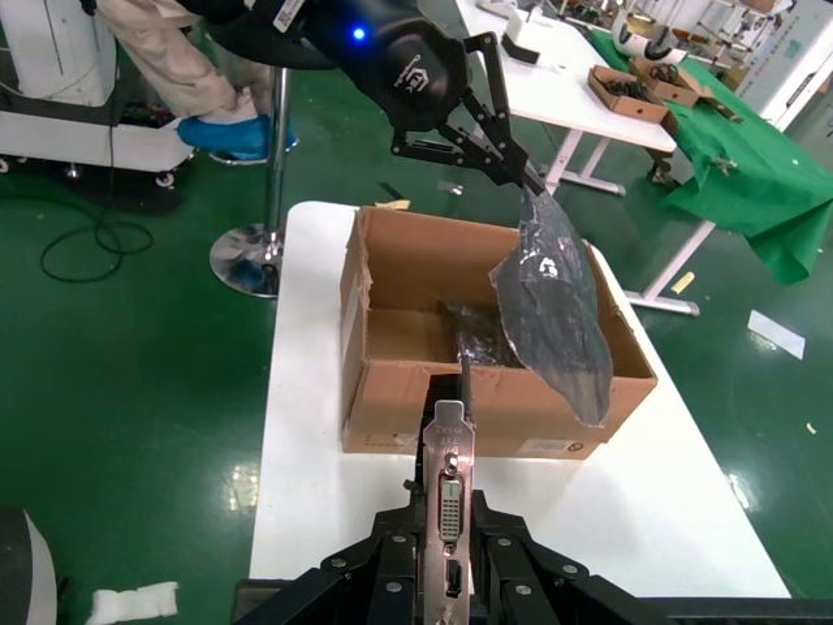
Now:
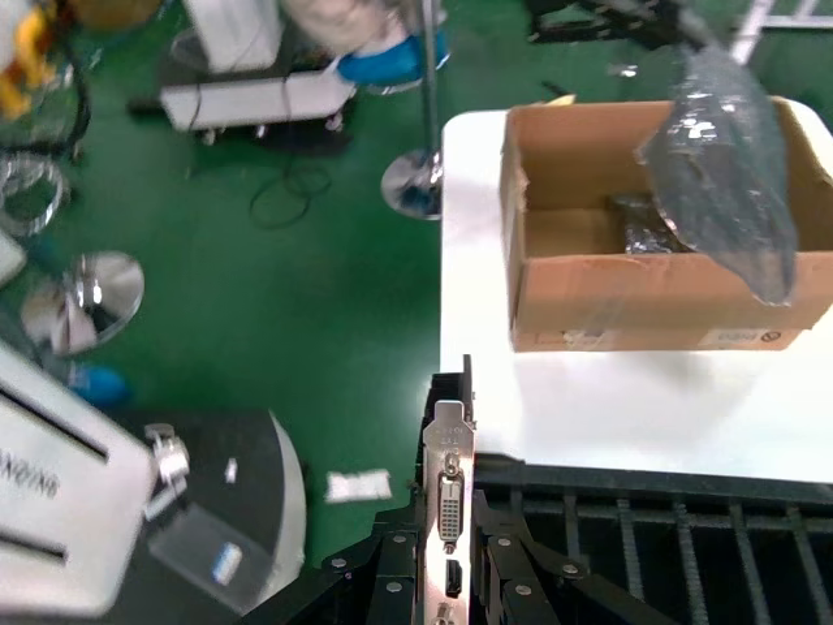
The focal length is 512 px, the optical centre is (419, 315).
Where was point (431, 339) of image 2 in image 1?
[251, 425]
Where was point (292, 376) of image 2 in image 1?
[65, 463]
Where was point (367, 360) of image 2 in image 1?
[168, 445]
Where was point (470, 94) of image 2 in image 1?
[313, 181]
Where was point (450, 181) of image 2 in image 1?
[291, 266]
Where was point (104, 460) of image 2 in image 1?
out of view
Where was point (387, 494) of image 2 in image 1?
[171, 609]
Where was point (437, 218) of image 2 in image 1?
[268, 296]
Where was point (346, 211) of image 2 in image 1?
[166, 276]
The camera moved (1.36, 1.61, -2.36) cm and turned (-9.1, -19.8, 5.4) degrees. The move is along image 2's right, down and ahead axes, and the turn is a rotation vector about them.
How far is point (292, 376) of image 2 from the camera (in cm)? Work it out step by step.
In image 1: (65, 463)
Lens distortion: small
Without the rotation = (65, 463) rotated by (9.1, 19.8, -5.4) degrees = (299, 382)
Disparity in x = 299 - 292 = 7 px, too small to triangulate
Depth ~ 141.4 cm
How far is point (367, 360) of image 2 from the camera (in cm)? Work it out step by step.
In image 1: (168, 445)
Lens distortion: small
Without the rotation = (168, 445) rotated by (9.1, 19.8, -5.4) degrees = (374, 365)
Disparity in x = 374 - 367 = 7 px, too small to triangulate
Depth ~ 142.7 cm
